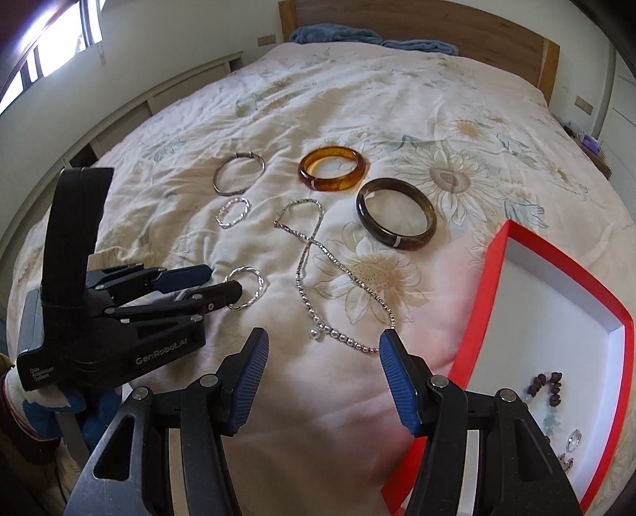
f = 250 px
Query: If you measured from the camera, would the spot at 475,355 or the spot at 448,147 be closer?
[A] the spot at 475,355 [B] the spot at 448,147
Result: A
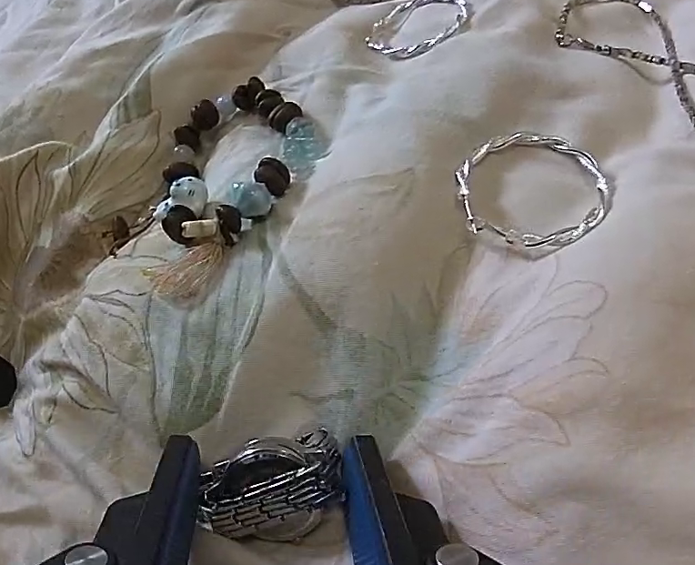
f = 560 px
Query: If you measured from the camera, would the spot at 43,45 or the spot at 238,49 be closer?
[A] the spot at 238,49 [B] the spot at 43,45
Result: A
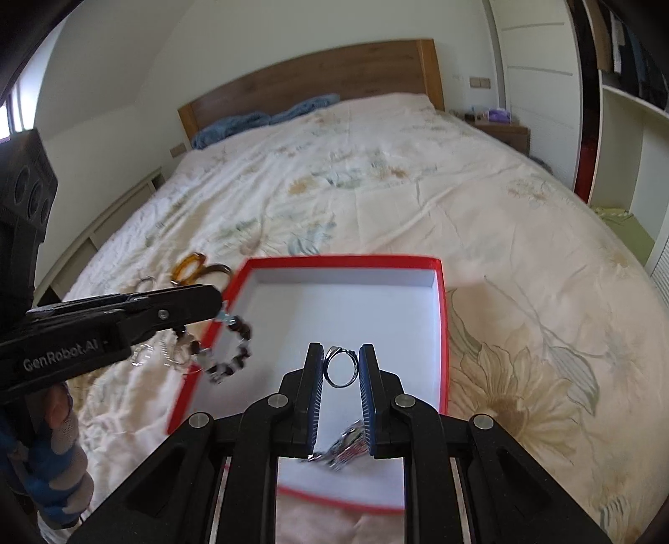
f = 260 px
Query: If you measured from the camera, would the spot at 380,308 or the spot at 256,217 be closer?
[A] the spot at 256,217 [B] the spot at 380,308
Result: B
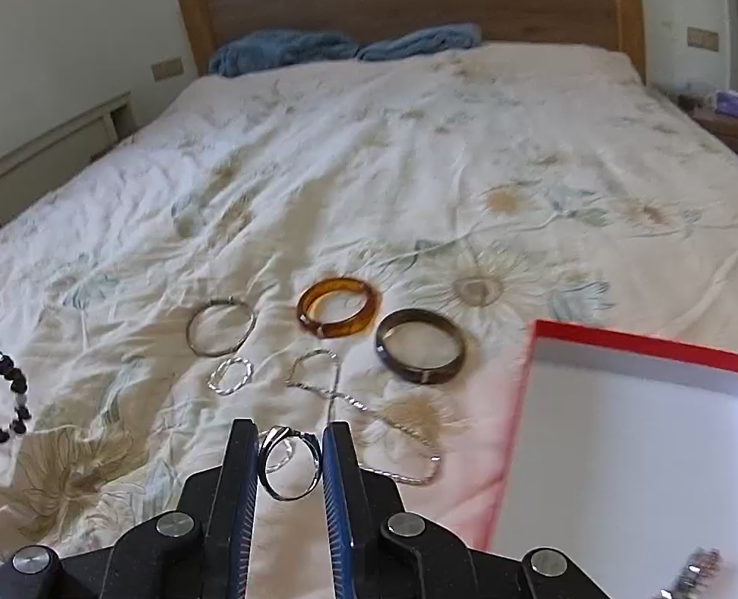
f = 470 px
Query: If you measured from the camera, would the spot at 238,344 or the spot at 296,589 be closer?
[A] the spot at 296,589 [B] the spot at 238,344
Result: A
